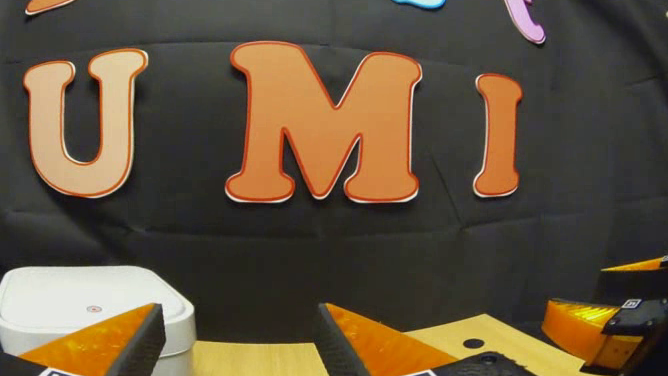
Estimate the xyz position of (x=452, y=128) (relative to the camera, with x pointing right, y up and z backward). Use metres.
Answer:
(0.273, 0.140, -0.677)

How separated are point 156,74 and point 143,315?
0.57 m

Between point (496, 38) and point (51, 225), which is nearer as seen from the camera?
point (51, 225)

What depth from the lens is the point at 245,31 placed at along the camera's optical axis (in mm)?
556

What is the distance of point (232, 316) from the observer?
66.9 cm

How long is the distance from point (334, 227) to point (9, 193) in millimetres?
784

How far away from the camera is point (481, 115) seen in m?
0.70

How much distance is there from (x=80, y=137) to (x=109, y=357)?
650 mm

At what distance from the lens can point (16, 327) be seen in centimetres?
16.6

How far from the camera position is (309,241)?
65.5cm

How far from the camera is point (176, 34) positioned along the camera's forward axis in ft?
1.72

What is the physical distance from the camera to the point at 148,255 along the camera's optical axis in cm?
59.0

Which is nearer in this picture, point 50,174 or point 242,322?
point 50,174

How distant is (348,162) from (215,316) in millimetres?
496

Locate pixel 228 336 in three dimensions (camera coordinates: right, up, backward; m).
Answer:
(-0.231, -0.427, -0.689)

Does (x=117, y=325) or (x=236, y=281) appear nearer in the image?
(x=117, y=325)

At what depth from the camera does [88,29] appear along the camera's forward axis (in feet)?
1.56
